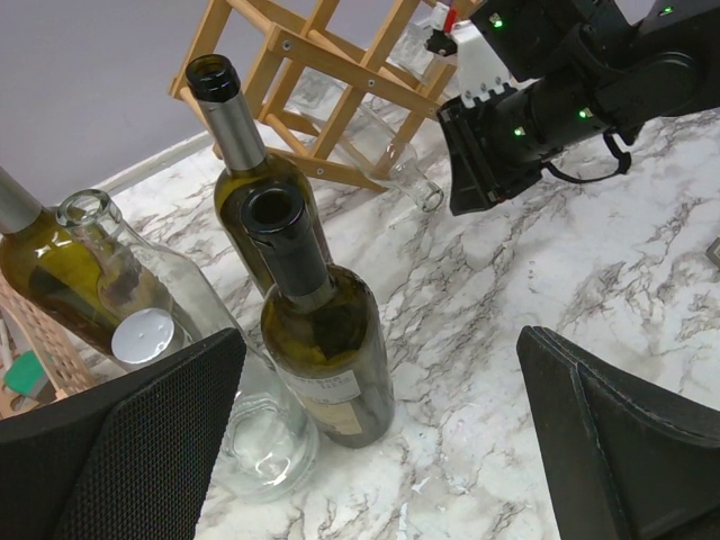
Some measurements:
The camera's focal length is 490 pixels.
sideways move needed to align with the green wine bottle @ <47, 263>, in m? 0.23 left
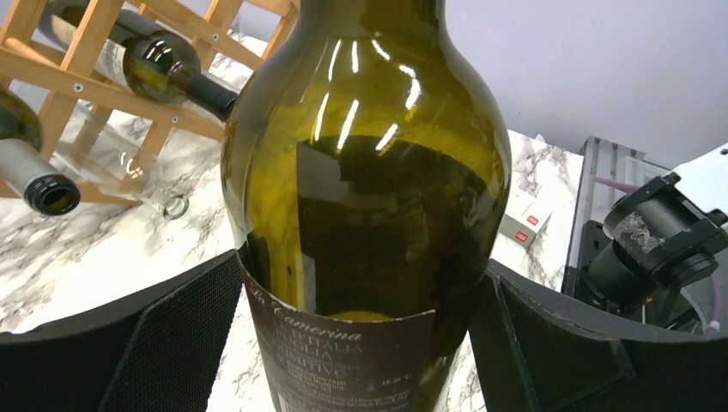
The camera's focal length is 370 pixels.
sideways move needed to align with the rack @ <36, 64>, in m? 0.26 left
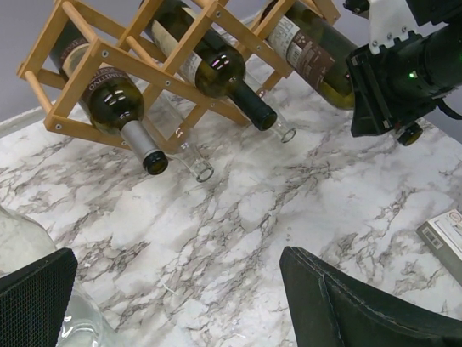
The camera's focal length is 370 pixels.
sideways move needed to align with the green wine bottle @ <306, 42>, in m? 0.16 right
